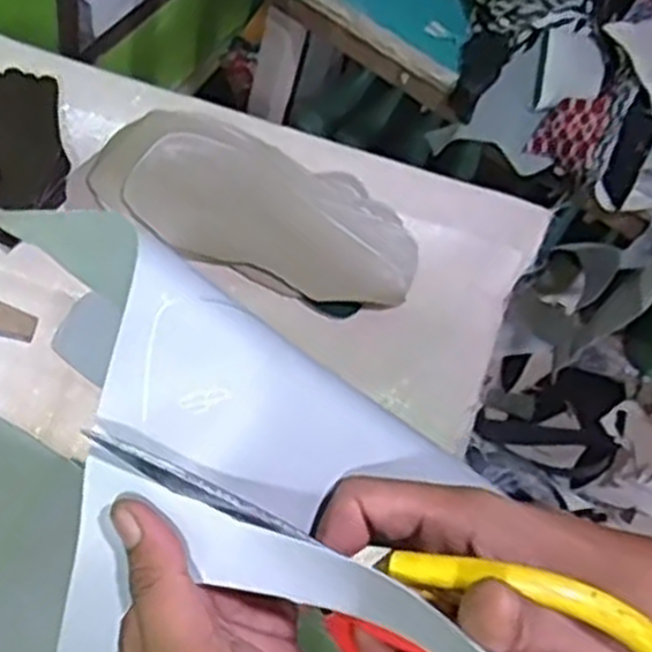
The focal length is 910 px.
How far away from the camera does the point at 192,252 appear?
0.81 meters

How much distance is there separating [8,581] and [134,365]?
39.8cm

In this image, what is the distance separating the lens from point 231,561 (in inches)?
12.46

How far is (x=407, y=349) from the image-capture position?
83.6 cm

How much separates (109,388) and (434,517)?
0.425ft

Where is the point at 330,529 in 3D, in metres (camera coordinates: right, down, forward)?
(0.001, 0.080, 0.355)

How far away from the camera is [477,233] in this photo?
890mm

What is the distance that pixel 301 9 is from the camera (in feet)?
3.79

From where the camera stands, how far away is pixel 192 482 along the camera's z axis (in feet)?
1.01

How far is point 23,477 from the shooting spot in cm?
67.5

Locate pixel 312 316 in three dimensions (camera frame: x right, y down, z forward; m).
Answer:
(-0.017, -0.006, 0.828)

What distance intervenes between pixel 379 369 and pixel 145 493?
20.55 inches

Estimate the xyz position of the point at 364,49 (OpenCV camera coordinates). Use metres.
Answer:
(0.035, -0.320, 1.144)

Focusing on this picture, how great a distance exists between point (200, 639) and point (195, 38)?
5.038ft

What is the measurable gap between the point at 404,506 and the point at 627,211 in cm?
81.1

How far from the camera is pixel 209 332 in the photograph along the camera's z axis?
1.107 feet

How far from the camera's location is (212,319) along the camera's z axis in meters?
0.34
